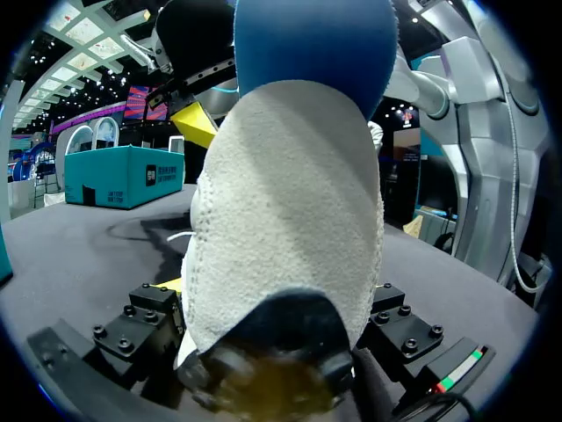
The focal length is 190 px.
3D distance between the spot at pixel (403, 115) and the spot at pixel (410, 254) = 467.3 centimetres
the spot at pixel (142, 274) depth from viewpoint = 13.5 centimetres
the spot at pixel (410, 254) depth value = 23.4 centimetres
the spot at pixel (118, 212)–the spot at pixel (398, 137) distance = 509.0 centimetres
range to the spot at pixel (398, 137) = 361.8 centimetres
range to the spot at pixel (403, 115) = 317.3 centimetres
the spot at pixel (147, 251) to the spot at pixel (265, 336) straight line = 20.4 centimetres
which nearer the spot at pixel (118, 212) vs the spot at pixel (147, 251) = the spot at pixel (147, 251)
